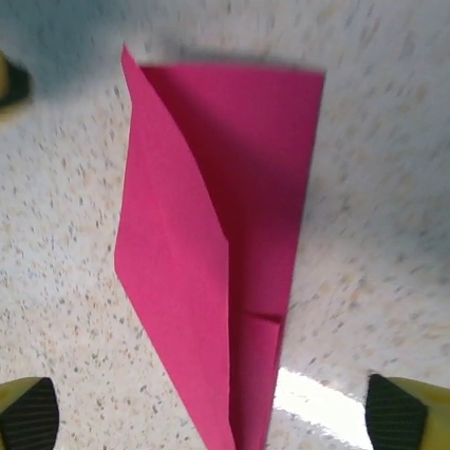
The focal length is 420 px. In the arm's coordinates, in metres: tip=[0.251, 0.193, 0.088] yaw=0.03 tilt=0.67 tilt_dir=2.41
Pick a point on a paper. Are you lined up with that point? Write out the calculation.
Paper: at (222, 134)
Where the gripper would land if lowered straight down: (315, 328)
Error right in the image: about -0.037 m
Error up in the image: about 0.080 m
Image right, in the arm's axes = (cos(yaw), sin(yaw)) = (cos(0.03), sin(0.03)) = (1.000, 0.030)
Image up, in the arm's axes = (-sin(yaw), cos(yaw)) = (-0.030, 1.000)
Move = error right * image right + error up * image up = -0.037 * (1.000, 0.030) + 0.080 * (-0.030, 1.000) = (-0.039, 0.079) m
Target = tip + move = (0.251, 0.193) + (-0.039, 0.079) = (0.212, 0.272) m
Length of the move = sqrt((-0.039)^2 + 0.079^2) = 0.088 m
Lined up (within 0.02 m)? 0.088 >= 0.02, so no
